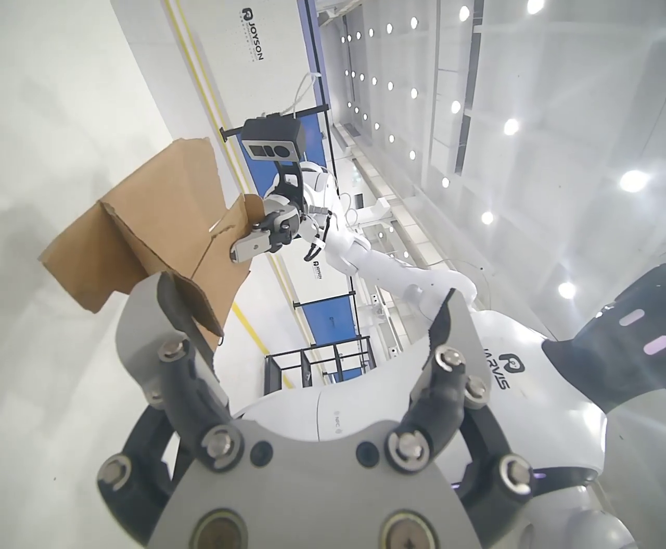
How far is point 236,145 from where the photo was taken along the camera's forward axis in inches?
112.29

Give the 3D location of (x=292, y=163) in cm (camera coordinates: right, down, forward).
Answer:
(-3.4, -15.2, 32.7)

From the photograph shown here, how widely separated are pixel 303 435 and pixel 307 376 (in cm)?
217.5

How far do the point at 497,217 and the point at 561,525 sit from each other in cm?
465.4

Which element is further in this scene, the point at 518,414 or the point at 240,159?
the point at 240,159

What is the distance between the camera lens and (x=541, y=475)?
29.5 cm

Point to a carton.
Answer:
[157,234]

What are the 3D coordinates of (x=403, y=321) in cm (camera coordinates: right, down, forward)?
(190.3, 94.1, 553.9)

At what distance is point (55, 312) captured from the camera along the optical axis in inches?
9.12

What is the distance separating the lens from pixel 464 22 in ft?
10.780

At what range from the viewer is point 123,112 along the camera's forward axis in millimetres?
380

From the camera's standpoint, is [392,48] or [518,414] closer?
[518,414]

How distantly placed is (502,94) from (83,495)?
16.048 ft

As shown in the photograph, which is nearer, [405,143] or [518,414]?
[518,414]

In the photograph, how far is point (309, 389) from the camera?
1.809 ft

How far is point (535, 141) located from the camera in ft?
9.846

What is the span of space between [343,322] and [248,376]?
2693 mm

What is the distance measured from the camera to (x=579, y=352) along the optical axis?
38.1cm
